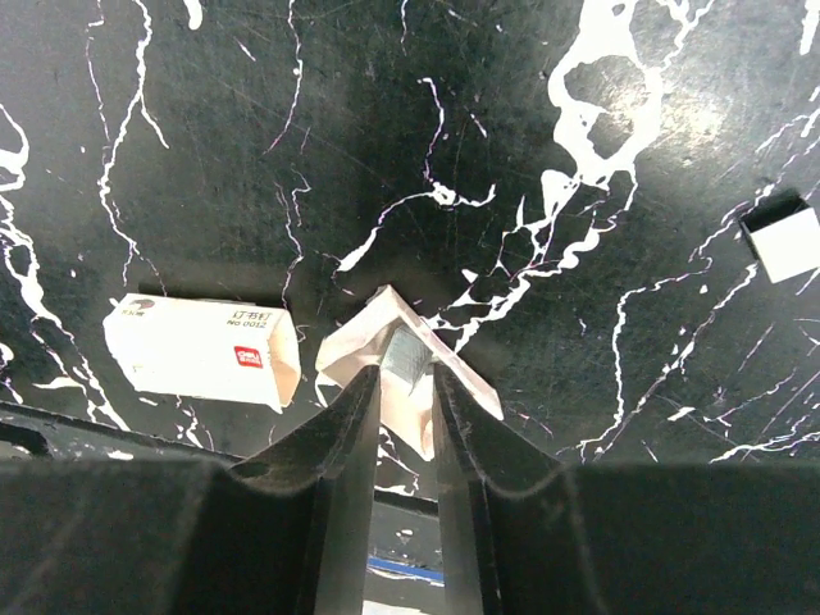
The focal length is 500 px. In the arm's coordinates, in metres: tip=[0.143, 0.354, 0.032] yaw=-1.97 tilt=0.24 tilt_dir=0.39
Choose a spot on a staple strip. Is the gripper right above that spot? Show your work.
Staple strip: pixel (408, 358)
Spot straight below the gripper: (407, 370)
Error right in the image ≈ -0.001 m
Error up in the image ≈ 0.003 m
Image right, in the arm's axes = (cos(yaw), sin(yaw)) = (cos(-1.97), sin(-1.97)) = (-0.389, -0.921)
Image up, in the arm's axes = (-sin(yaw), cos(yaw)) = (0.921, -0.389)
Move = error right × image right + error up × image up = -0.001 × (-0.389, -0.921) + 0.003 × (0.921, -0.389) = (0.003, 0.000) m
Target = tip + move = (0.143, 0.354) + (0.003, 0.000) = (0.146, 0.354) m
Distance to move = √(0.003² + 0.000²) = 0.003 m
Lined up (within 0.02 m)? 0.003 < 0.02, so yes
